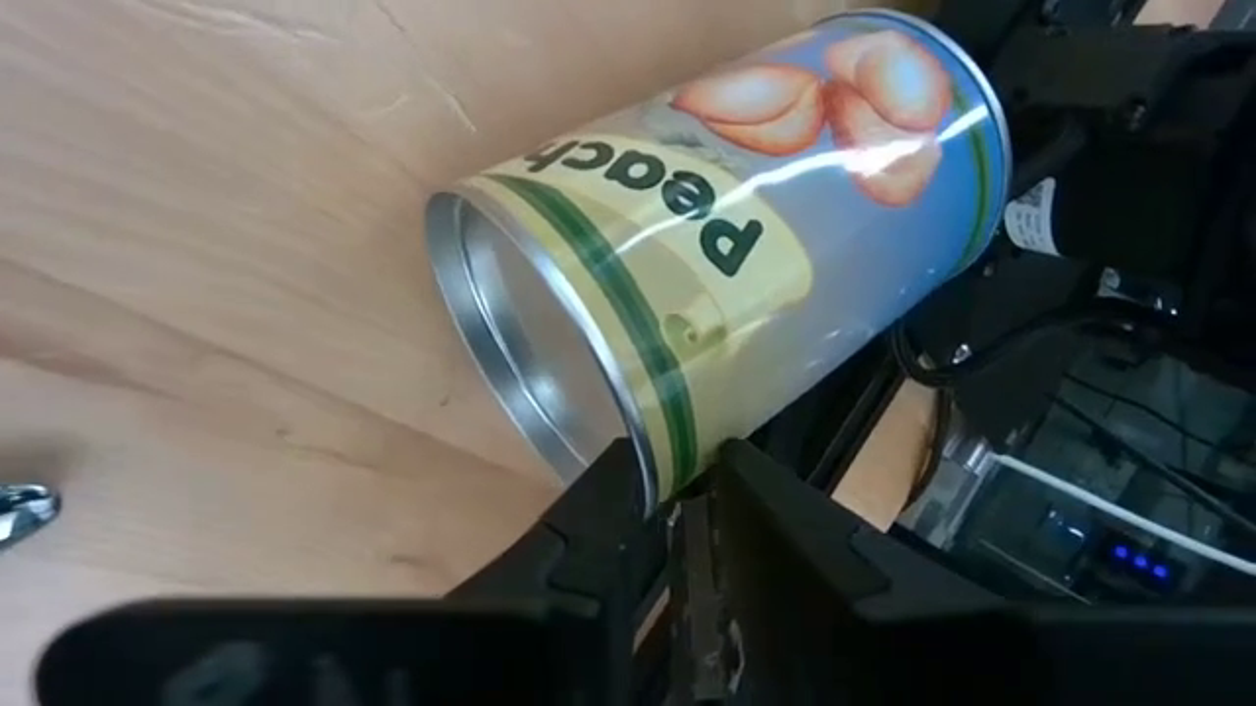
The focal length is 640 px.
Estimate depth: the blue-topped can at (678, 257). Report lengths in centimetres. About 8.9 centimetres.
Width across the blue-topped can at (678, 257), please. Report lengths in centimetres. Just about 5.5 centimetres.
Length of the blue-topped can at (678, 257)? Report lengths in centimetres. Looks like 10.8 centimetres.
